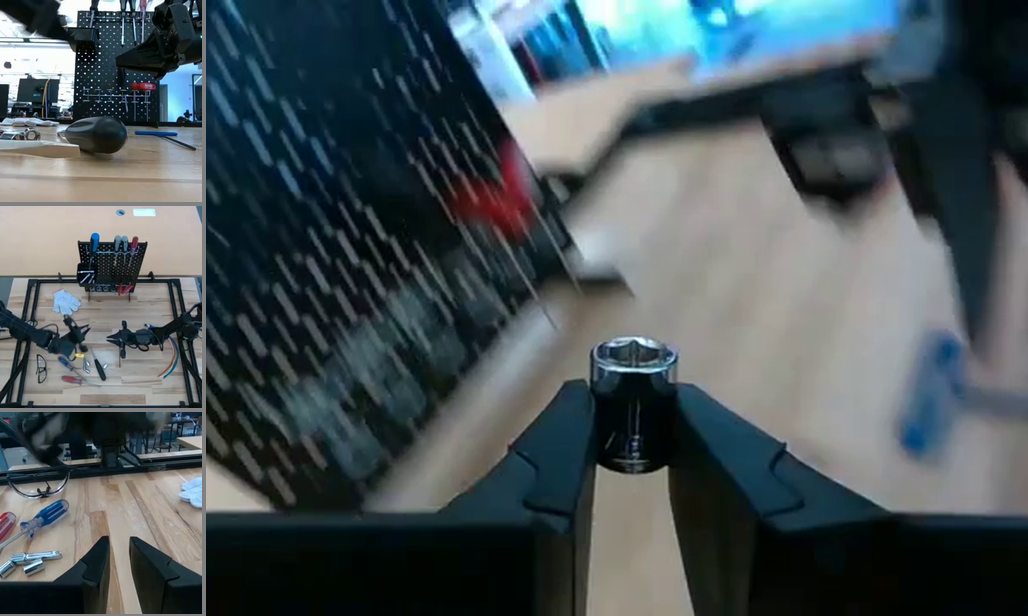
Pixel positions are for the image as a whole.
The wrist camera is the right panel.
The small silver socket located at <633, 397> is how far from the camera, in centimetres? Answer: 9 cm, roughly.
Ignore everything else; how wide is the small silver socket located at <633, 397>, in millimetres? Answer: 12 mm or so.
